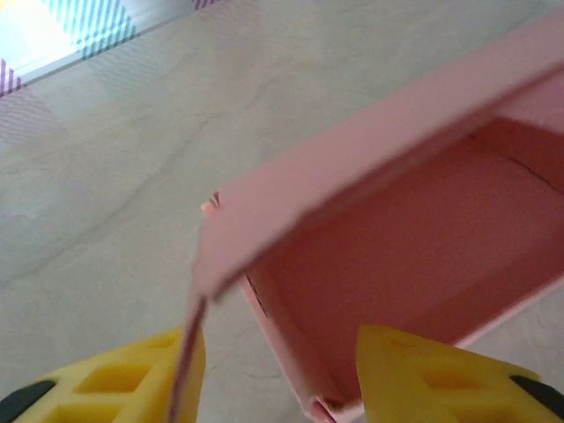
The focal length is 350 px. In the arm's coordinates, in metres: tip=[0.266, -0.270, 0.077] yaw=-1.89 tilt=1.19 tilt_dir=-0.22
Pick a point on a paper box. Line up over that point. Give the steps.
Paper box: pixel (405, 290)
Spot straight below the gripper: (311, 394)
Gap right in the image ≈ 0.044 m
Gap up in the image ≈ 0.039 m
Image right, in the arm's axes = (cos(yaw), sin(yaw)) = (cos(-1.89), sin(-1.89)) = (-0.314, -0.949)
Image up, in the arm's axes = (-sin(yaw), cos(yaw)) = (0.949, -0.314)
Move = gap right * image right + gap up * image up = 0.044 * (-0.314, -0.949) + 0.039 * (0.949, -0.314) = (0.023, -0.054) m
Target = tip + move = (0.266, -0.270) + (0.023, -0.054) = (0.289, -0.324) m
Length of the move = sqrt(0.023^2 + (-0.054)^2) = 0.059 m
Lined up to begin with (within 0.02 m)? 0.059 >= 0.02, so no
